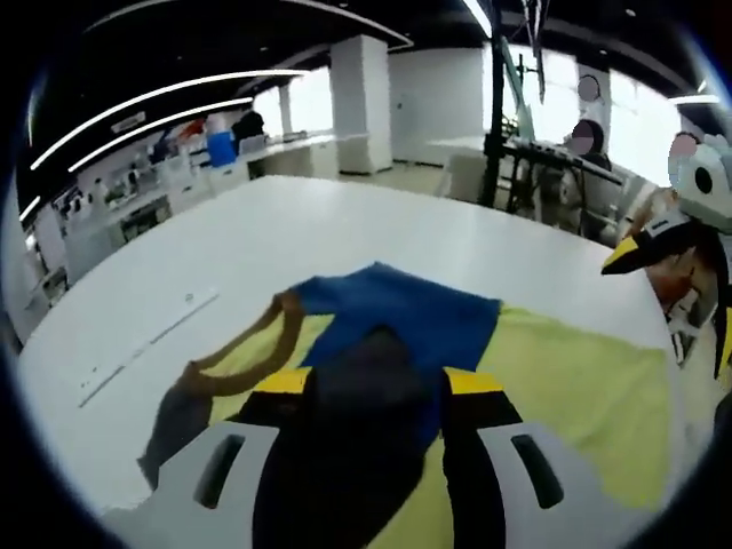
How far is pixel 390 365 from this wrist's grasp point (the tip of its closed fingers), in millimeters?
47

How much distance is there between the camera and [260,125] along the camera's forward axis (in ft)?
10.775

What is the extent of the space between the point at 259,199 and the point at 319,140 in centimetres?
265.9

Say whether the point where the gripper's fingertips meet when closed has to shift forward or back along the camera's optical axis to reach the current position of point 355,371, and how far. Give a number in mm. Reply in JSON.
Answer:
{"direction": "forward", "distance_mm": 38}

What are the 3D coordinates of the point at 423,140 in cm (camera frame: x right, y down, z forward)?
(91.5, -244.5, 409.3)

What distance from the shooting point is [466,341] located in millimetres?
182

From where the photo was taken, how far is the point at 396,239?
1.121 feet

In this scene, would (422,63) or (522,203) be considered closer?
(522,203)

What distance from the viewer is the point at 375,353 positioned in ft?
0.574

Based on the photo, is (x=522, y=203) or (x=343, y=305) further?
(x=522, y=203)

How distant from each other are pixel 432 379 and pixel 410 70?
5.104 m

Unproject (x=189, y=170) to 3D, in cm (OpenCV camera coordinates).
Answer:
(-153.7, -81.1, 144.8)

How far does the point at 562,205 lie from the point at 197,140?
6.420 m

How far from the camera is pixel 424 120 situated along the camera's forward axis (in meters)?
3.874

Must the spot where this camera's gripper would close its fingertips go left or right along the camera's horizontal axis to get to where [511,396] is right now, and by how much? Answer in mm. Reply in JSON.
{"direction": "right", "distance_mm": 101}

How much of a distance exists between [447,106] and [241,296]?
4.629 metres

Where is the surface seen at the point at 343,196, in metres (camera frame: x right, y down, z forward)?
(-0.072, -0.165, 0.531)

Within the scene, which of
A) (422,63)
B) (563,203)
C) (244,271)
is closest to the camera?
(244,271)

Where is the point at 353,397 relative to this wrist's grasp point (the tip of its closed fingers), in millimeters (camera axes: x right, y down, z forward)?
(-11, 33, 18)

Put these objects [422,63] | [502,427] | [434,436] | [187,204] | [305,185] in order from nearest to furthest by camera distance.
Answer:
[502,427], [434,436], [305,185], [187,204], [422,63]

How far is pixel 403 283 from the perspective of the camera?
24.9 cm

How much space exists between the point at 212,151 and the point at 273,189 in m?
1.907

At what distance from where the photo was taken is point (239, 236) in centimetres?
39.2

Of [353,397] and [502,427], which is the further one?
[353,397]

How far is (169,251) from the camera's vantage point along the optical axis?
37.0 centimetres

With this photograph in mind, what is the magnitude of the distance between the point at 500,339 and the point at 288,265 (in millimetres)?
256

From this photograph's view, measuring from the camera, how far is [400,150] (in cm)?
444.5
